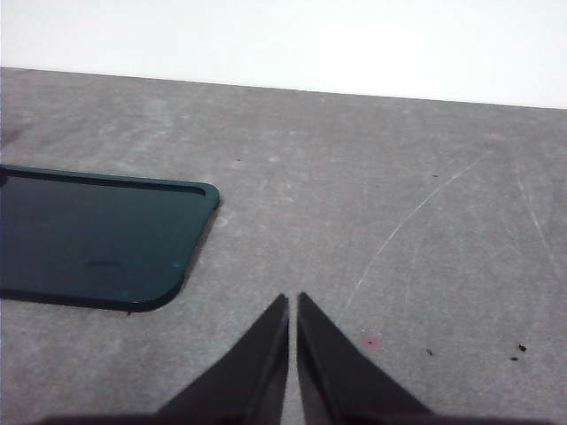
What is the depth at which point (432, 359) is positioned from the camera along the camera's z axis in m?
0.246

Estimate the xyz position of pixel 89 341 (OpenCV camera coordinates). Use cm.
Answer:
(-12.2, 7.9, 24.4)

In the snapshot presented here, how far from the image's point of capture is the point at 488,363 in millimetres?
246

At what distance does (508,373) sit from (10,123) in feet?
1.949

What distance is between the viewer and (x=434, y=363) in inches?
9.60

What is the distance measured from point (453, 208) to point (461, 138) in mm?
198

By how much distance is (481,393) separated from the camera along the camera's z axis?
228mm

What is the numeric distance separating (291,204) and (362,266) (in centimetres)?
10.5

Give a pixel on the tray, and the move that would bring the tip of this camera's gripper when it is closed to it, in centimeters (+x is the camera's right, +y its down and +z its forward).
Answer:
[98, 240], offset (-15.4, -0.6, 19.7)

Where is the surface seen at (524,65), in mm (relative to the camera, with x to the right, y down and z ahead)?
(376, -235, 646)

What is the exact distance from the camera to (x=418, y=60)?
654 mm

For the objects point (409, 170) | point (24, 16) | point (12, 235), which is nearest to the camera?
point (12, 235)

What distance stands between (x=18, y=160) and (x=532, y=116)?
2.368ft

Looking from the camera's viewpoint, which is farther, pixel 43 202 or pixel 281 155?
pixel 281 155

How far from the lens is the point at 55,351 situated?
0.237 m

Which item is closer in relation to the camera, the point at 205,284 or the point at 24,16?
the point at 205,284

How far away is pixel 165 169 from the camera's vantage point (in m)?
0.432

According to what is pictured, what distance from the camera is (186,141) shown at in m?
0.495
